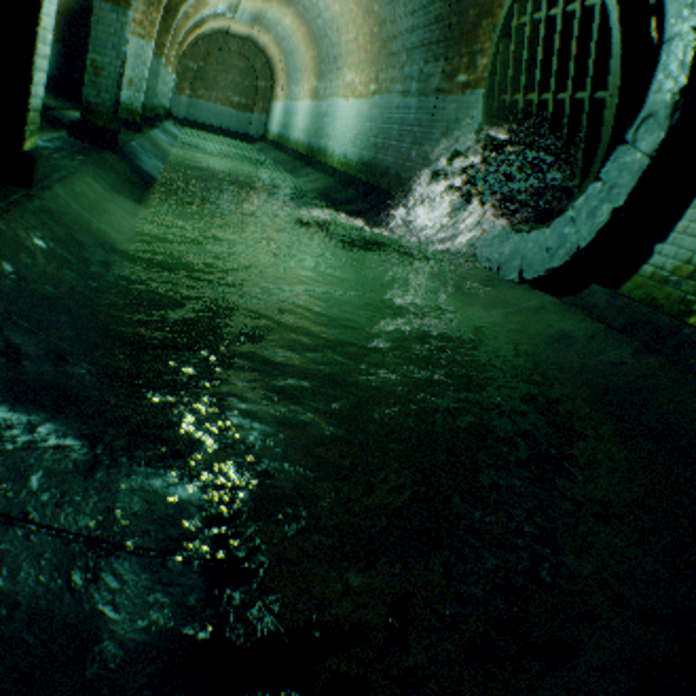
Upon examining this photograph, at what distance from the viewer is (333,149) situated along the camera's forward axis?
1672 cm

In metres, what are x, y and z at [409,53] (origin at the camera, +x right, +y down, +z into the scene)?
(1.02, -5.11, 11.73)

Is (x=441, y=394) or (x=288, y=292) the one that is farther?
(x=288, y=292)

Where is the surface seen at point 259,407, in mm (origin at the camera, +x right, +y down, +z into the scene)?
(-445, 288, 3290)

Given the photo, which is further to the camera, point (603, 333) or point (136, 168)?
point (136, 168)

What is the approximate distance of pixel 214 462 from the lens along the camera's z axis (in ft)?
7.87

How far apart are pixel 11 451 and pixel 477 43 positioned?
341 inches

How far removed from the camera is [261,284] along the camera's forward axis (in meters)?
5.77

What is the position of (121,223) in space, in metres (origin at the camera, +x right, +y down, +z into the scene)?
(-1.92, -1.05, 5.54)

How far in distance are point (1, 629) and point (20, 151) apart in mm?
4010

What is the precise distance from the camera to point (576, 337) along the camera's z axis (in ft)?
17.2

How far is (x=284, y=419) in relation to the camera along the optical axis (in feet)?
10.6

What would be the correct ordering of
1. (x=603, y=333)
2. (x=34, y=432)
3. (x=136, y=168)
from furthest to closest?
(x=136, y=168) → (x=603, y=333) → (x=34, y=432)

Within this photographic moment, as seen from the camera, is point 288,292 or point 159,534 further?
point 288,292

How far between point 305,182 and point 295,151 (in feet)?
22.0

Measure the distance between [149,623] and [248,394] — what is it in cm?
187

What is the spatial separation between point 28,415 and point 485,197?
19.9 feet

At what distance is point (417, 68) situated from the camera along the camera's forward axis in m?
11.2

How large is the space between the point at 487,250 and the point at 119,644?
6.19m

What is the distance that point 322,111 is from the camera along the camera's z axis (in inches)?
745

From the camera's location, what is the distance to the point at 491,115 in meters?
7.48

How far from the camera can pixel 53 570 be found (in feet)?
5.28

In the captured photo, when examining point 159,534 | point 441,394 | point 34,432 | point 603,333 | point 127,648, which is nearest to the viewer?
point 127,648
